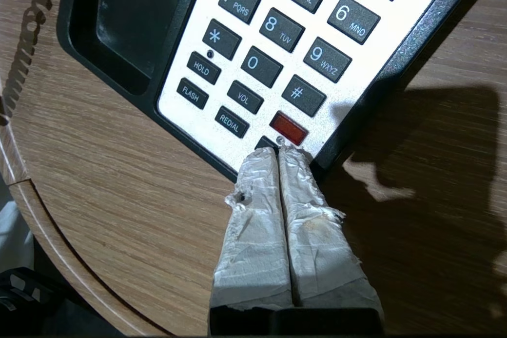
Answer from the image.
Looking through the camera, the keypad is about 4.4 inches away.
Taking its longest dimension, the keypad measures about 0.5 inches.
